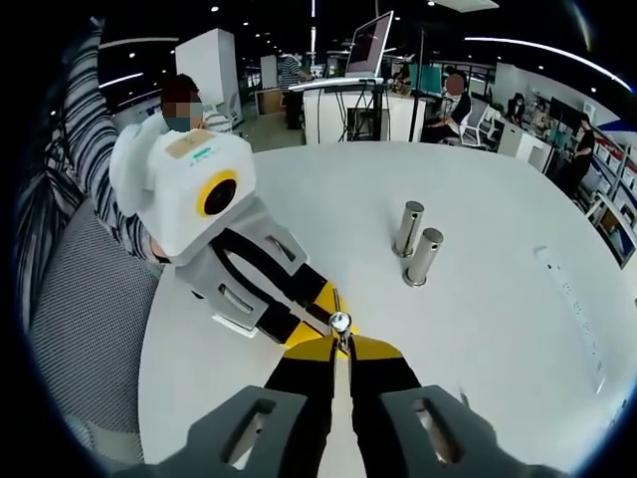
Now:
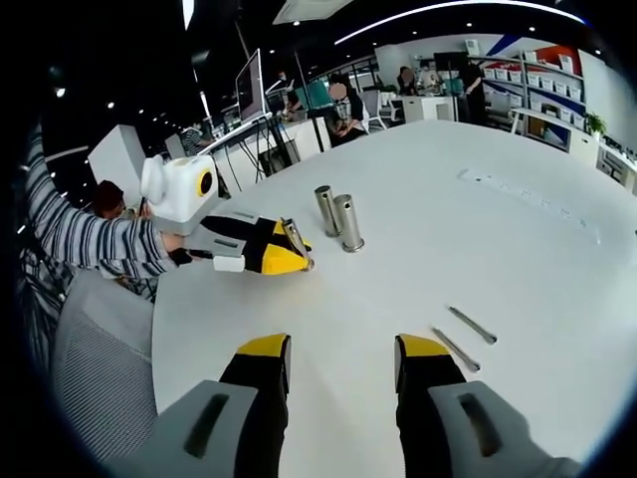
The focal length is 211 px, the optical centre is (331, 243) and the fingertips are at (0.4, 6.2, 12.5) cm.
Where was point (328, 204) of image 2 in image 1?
[413, 225]
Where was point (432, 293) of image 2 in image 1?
[456, 370]
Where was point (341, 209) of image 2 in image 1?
[426, 246]
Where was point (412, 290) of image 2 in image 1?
[442, 359]
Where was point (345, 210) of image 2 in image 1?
[430, 249]
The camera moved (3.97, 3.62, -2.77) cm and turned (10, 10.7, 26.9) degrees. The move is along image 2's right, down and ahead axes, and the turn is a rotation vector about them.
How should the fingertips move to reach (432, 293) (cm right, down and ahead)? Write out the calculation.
In image 1: (456, 370)
Lens distortion: too large to triangulate
Estimated depth: about 17.3 cm
Right of the camera: about 9.2 cm
Down from the camera: about 4.5 cm
From the fingertips = (right, down, depth) - fingertips = (9.2, 4.5, 17.3) - (0.4, 6.2, 12.5) = (8.8, -1.7, 4.8) cm
Between the fingers? no
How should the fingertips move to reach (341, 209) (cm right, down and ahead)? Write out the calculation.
In image 1: (426, 246)
Lens distortion: too large to triangulate
Estimated depth: about 21.1 cm
Right of the camera = (x - centre x) * depth / focal length = (341 - 331) * 21.1 / 211 = 1.0 cm
Down from the camera = (y - centre y) * depth / focal length = (209 - 243) * 21.1 / 211 = -3.4 cm
From the fingertips = (right, down, depth) - fingertips = (1.0, -3.4, 21.1) - (0.4, 6.2, 12.5) = (0.6, -9.6, 8.6) cm
Between the fingers? no
